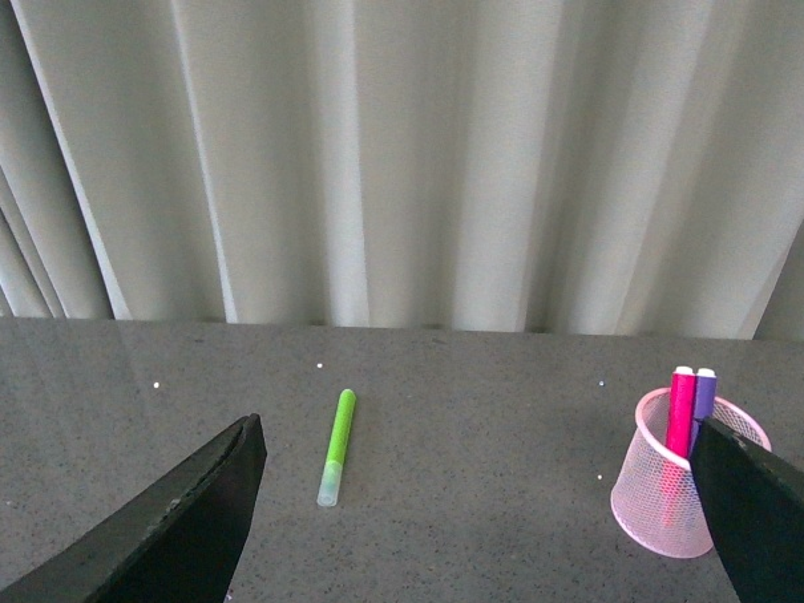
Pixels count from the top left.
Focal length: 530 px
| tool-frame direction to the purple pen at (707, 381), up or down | Down. |
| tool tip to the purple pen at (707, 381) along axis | 20.1 cm. |
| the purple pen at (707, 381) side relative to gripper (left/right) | Right. |
